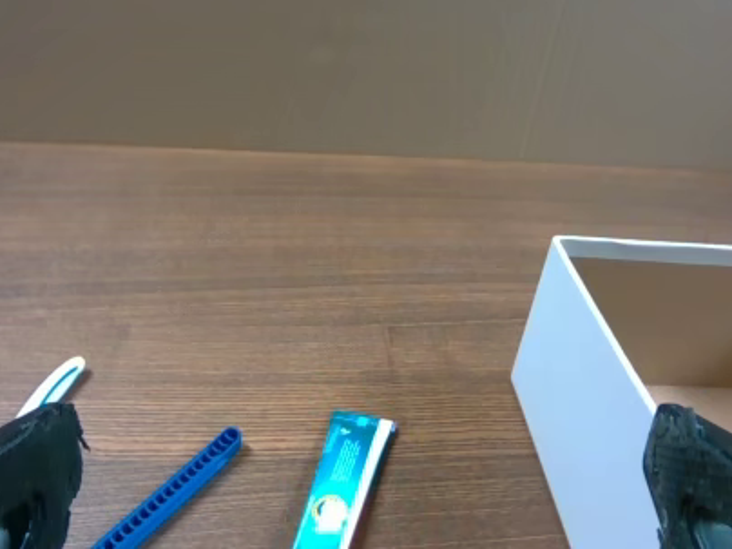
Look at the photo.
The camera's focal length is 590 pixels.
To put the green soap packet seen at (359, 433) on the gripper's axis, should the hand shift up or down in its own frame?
Down.

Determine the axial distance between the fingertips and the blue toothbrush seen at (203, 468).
12.3 centimetres.

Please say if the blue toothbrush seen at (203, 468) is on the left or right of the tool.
Left.

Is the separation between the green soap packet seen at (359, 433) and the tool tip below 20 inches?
Yes.

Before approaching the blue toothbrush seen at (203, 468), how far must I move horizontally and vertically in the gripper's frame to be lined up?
Left by 7.5 centimetres, down by 14.8 centimetres.

